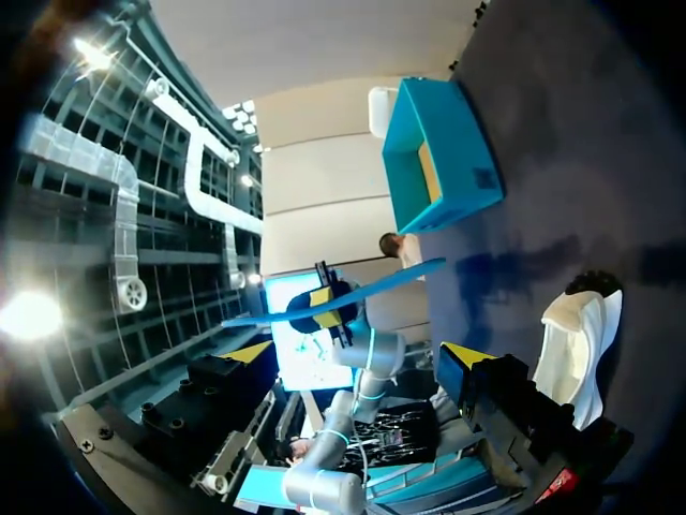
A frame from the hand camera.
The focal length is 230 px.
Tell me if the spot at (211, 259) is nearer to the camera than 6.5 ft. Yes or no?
No
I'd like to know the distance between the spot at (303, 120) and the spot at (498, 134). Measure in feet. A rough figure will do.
7 ft
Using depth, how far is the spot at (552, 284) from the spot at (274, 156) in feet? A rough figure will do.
9 ft
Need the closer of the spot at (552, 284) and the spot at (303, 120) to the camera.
The spot at (552, 284)
